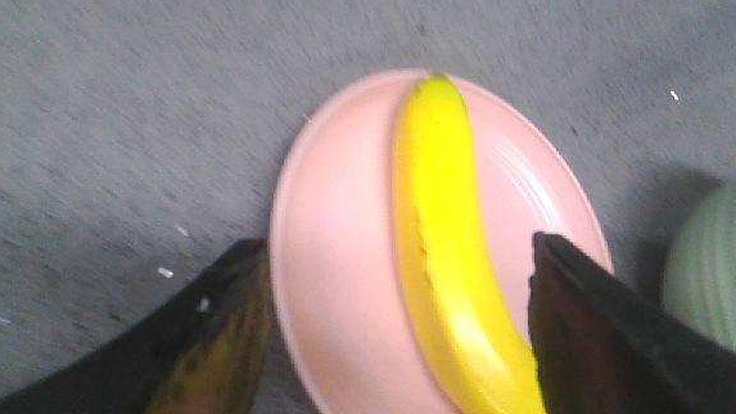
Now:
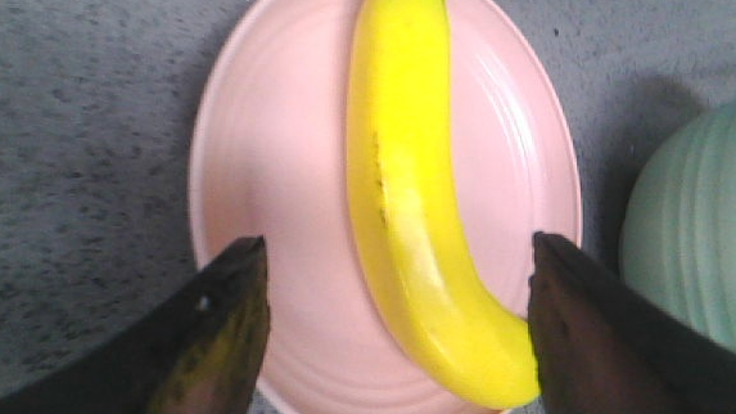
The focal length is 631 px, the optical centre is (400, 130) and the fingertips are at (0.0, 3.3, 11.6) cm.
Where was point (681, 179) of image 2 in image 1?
[701, 245]
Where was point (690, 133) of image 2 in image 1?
[705, 205]
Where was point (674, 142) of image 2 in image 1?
[694, 216]
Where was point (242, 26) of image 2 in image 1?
[305, 133]
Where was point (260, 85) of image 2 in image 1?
[322, 183]
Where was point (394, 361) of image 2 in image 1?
out of view
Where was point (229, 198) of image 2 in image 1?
[303, 273]
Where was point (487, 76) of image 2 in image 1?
[512, 168]
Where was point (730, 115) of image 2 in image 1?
out of view
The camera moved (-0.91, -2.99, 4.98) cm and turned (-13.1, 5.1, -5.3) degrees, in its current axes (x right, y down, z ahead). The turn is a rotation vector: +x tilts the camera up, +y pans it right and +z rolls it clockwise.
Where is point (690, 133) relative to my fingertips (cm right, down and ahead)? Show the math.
Match in image 1: (705, 205)
Lens distortion: small
Without the rotation = (705, 205) rotated by (13.1, -5.1, 5.3) degrees = (636, 84)
Parallax in x = 636 - 690 = -54 px
Pixels from centre = 636 - 400 = 236 px
Depth = (focal length * move right - pixels from centre * move ahead) / parallax = (631 * (-0.91) - 236 * 4.98) / (-54) = (-574.21 - 1175.28) / (-54) = -1749.49 / (-54) = 32.4 cm
Right of the camera ≈ 14.7 cm
Down from the camera ≈ 0.1 cm
Offset = (right, down, depth) - fingertips = (14.7, 0.1, 32.4) - (0.0, 3.3, 11.6) = (14.7, -3.2, 20.8) cm
Between the fingers? no
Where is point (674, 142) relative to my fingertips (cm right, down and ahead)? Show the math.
Match in image 1: (694, 216)
Lens distortion: small
Without the rotation = (694, 216) rotated by (13.1, -5.1, 5.3) degrees = (624, 94)
Parallax in x = 624 - 674 = -50 px
Pixels from centre = 624 - 400 = 224 px
Depth = (focal length * move right - pixels from centre * move ahead) / parallax = (631 * (-0.91) - 224 * 4.98) / (-50) = (-574.21 - 1115.52) / (-50) = -1689.73 / (-50) = 33.8 cm
Right of the camera = (x - centre x) * depth / focal length = (674 - 400) * 33.8 / 631 = 14.7 cm
Down from the camera = (y - centre y) * depth / focal length = (142 - 130) * 33.8 / 631 = 0.6 cm
Offset = (right, down, depth) - fingertips = (14.7, 0.6, 33.8) - (0.0, 3.3, 11.6) = (14.7, -2.7, 22.2) cm
Between the fingers? no
